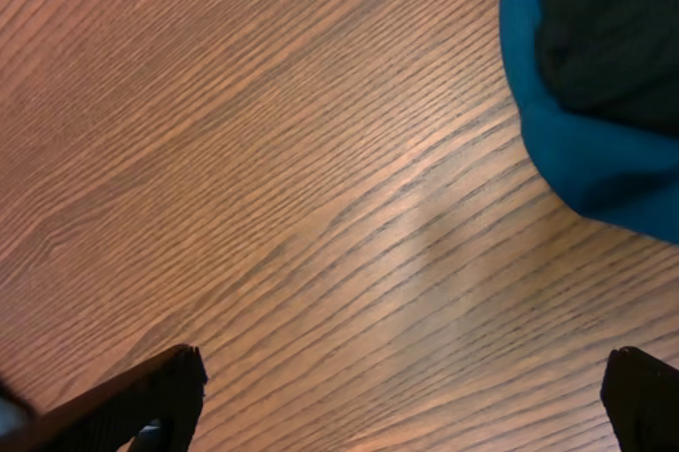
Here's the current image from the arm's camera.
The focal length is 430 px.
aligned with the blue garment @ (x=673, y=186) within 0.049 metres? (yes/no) No.
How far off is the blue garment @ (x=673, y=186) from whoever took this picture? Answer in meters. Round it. 0.17 metres.
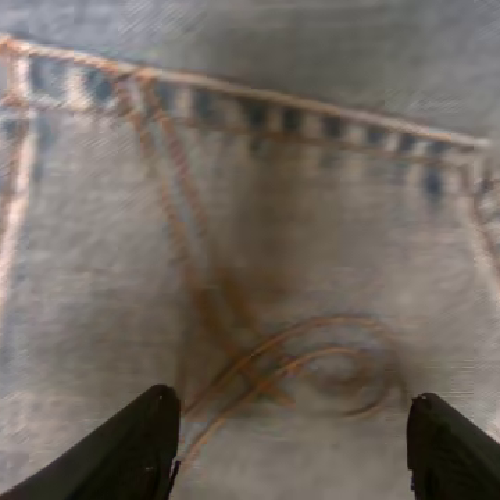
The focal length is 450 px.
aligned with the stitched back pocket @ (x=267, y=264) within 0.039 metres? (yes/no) Yes.
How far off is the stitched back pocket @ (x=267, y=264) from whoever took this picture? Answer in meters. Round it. 0.10 metres.
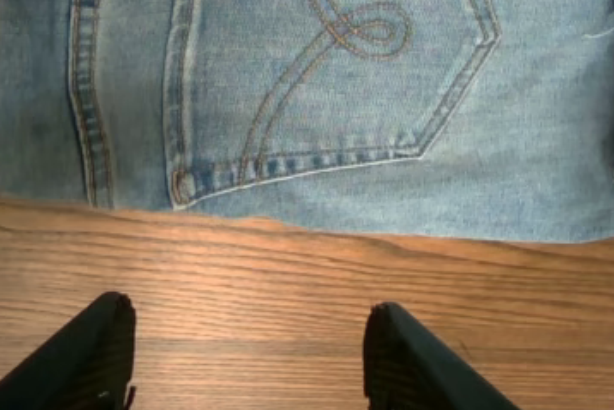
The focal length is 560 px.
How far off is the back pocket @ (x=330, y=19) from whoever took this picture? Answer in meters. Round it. 0.24 metres.
